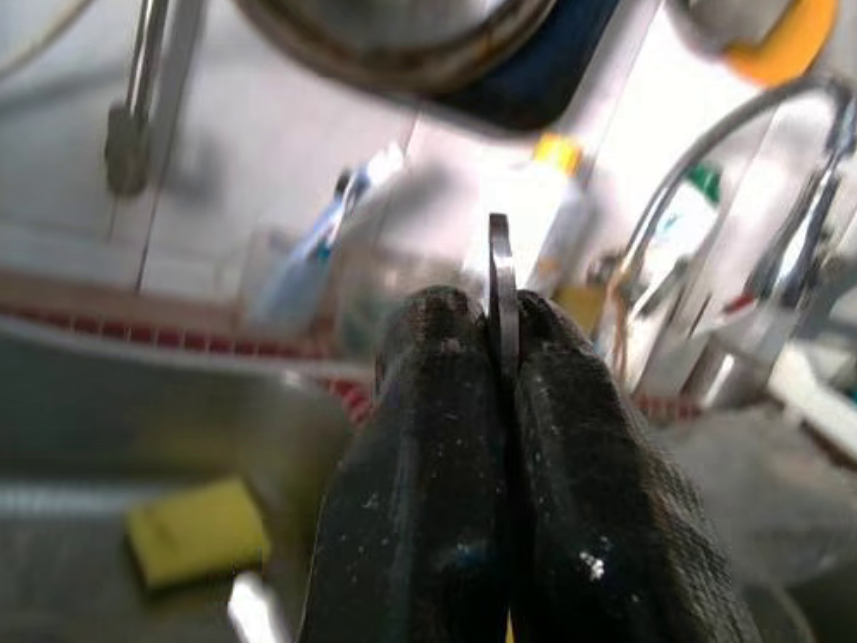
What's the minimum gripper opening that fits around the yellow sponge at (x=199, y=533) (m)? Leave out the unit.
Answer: 0.093
